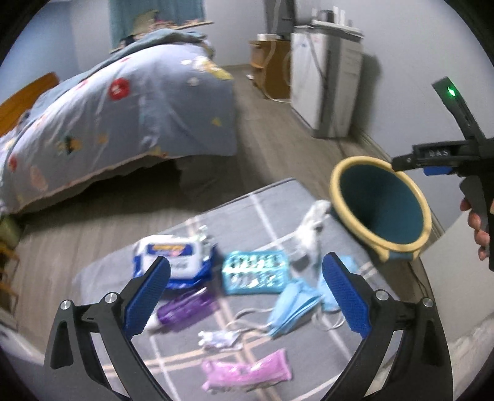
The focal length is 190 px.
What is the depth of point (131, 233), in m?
0.60
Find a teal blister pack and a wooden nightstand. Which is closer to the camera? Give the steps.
Teal blister pack: pixel (256, 271), depth ≈ 27.1 cm
Wooden nightstand: pixel (271, 68), depth ≈ 114.6 cm
Comparison: 27.1 < 114.6
Closer: teal blister pack
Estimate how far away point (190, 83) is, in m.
0.43
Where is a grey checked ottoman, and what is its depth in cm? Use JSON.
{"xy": [117, 277], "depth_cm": 27.0}
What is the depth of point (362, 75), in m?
0.69
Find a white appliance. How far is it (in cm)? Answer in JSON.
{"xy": [327, 83], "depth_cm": 69.6}
